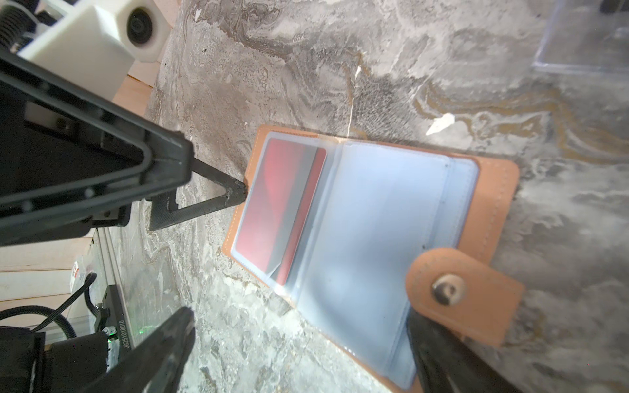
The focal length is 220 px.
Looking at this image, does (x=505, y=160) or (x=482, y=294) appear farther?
(x=505, y=160)

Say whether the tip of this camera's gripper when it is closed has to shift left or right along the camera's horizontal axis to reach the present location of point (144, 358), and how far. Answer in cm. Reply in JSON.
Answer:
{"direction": "left", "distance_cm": 4.9}

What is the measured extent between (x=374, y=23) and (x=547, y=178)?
122 mm

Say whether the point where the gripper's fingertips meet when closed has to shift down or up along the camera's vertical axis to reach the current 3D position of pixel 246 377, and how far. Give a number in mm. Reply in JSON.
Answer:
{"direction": "down", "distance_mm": 71}

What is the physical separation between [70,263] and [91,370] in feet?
1.179

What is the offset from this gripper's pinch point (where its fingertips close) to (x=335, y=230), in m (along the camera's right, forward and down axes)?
(0.018, 0.029, -0.031)

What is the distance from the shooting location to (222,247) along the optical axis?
7.08 inches

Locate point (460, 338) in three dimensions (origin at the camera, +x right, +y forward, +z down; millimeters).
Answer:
(63, 87, 53)

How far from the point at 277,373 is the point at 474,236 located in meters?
0.135

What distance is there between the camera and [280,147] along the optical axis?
16.1cm

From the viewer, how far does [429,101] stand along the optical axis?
0.113 metres

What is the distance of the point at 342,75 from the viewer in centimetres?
14.9

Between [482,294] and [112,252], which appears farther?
[112,252]

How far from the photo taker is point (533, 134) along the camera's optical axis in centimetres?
8.8

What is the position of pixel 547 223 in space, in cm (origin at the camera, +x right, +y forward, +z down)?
(9.1, 8.1, 1.0)

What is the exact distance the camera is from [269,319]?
15.2 centimetres

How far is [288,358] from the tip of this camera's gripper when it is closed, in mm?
63

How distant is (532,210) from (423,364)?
0.070 metres

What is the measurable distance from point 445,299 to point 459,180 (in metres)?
0.050

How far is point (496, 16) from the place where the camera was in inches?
3.99

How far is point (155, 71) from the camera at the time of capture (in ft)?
1.374

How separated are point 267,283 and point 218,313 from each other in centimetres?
7.4

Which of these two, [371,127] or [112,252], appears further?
[112,252]

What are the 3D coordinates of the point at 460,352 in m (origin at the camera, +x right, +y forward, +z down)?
(0.049, 0.067, 0.045)

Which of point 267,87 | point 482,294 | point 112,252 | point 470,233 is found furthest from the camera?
point 112,252

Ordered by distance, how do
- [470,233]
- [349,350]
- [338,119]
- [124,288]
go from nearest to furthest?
1. [470,233]
2. [349,350]
3. [338,119]
4. [124,288]

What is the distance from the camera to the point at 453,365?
6.8cm
